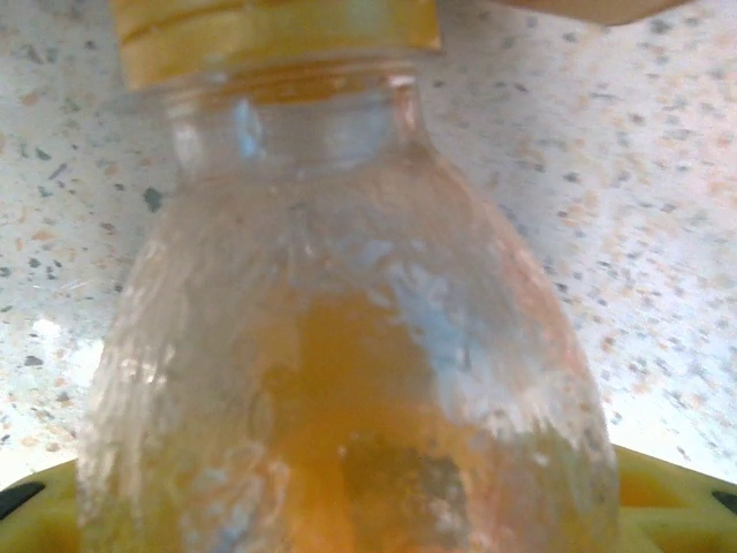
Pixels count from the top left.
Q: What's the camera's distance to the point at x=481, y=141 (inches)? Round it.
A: The camera is 4 in from the point at x=481, y=141.
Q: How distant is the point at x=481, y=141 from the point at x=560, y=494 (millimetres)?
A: The distance is about 68 mm.
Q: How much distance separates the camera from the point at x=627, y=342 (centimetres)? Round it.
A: Somewhere near 12 cm.
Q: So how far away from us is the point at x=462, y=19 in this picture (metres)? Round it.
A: It's roughly 0.09 m from the lens.
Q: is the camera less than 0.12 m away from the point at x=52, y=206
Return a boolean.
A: true
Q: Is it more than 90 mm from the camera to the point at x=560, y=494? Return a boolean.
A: false
